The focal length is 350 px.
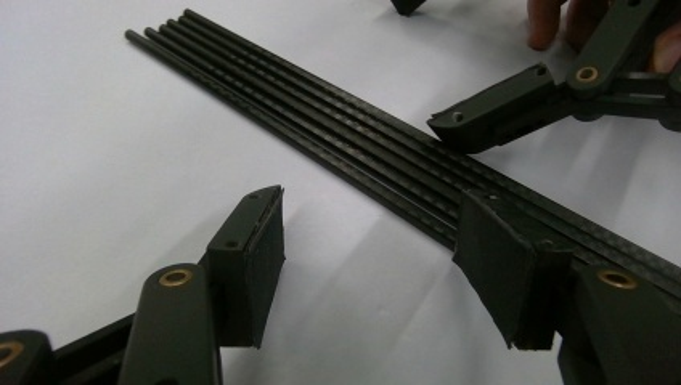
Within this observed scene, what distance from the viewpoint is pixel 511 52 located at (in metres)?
0.17

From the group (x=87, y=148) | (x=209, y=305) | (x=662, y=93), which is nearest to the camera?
(x=209, y=305)

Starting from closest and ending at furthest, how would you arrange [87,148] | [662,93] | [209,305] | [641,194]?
[209,305]
[662,93]
[87,148]
[641,194]

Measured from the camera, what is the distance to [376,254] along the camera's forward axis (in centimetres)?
11.5

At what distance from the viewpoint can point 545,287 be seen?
0.06 metres

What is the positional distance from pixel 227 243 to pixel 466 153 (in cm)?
9.8

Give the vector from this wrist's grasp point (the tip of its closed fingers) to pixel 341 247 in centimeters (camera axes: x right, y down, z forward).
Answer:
(-0.9, 1.1, 0.1)

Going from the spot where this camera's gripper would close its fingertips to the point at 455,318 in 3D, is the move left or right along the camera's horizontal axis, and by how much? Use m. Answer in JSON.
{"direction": "right", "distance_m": 0.026}

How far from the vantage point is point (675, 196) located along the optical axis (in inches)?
5.62

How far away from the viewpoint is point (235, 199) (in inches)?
4.62

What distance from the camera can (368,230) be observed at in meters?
0.12

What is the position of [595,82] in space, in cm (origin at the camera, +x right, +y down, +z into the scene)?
(7.1, -3.1, 9.6)

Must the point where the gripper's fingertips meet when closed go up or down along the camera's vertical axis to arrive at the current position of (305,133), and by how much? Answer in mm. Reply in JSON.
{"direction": "up", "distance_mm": 30}

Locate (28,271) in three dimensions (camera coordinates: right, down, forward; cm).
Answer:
(-8.9, 2.3, 9.9)

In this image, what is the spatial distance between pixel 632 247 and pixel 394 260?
8.5cm

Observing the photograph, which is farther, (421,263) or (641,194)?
(641,194)

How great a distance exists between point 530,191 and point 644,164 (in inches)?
2.62

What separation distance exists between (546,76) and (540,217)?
0.05 m

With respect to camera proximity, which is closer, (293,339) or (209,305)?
(209,305)

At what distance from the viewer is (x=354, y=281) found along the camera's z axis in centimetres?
10.9

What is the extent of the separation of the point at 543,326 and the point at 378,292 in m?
0.05

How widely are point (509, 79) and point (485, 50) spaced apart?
7.4 cm

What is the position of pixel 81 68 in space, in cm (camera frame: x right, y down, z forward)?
(-10.1, -4.9, 13.5)

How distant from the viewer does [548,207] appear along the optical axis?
0.12 metres

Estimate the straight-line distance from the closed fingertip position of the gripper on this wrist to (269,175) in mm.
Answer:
39

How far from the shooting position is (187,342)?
0.05m

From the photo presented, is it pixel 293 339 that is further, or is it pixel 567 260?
pixel 293 339
